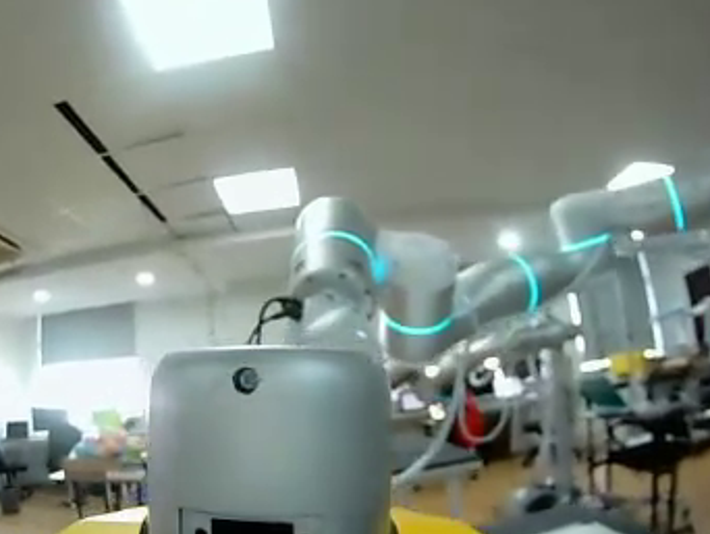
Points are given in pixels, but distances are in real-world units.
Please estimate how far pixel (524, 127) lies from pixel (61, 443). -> 5.79 m.
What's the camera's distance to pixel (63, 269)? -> 3.68 m.
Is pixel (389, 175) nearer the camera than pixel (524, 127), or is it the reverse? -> Pixel (524, 127).
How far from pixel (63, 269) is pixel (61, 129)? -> 2.18 m.
